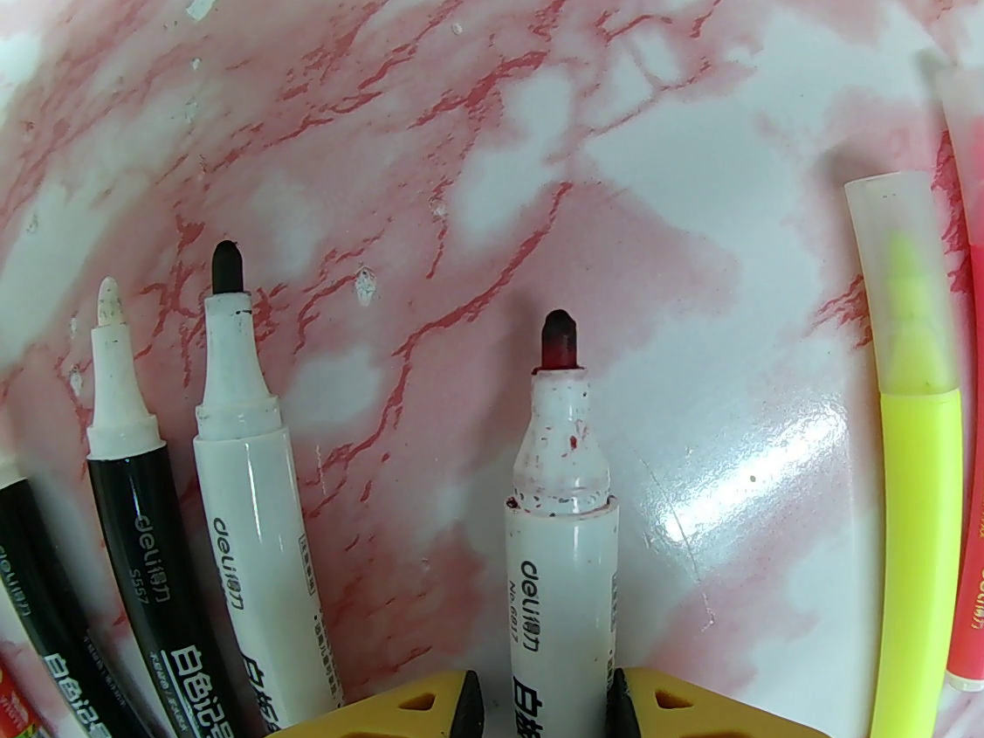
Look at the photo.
Turning the image 90 degrees clockwise, in which half would the pink marker @ [975, 105] land, top or bottom? -> Bottom.
After turning the printed photo 360 degrees, which side of the white marker @ [242, 446] is the pink marker @ [975, 105] on, right or left? -> Right.
Which way should the white marker @ [242, 446] slide to reach the nearer side edge of the photo, right or left? -> Left.
